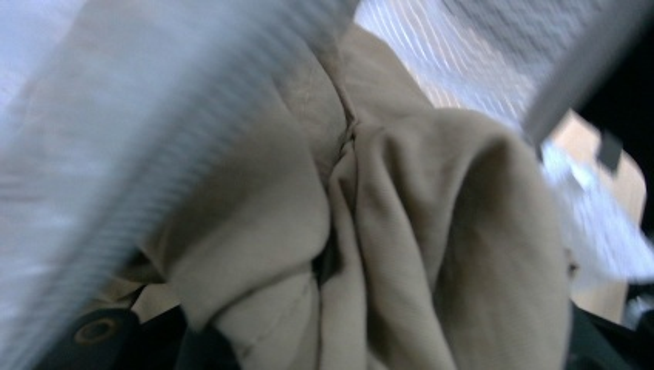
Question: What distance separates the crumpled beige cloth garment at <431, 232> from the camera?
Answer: Approximately 7.1 cm.

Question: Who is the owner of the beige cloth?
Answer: The photo cannot tell.

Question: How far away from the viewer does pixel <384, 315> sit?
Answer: Roughly 6.4 cm from the viewpoint.

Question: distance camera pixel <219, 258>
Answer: 6.3 cm.

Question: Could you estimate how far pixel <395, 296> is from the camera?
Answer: Approximately 6.4 cm.

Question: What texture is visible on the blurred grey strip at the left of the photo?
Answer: Fine parallel ridges

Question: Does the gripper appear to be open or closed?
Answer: The gripper's state cannot be determined with certainty, as its jaws are not clearly visible around the cloth.

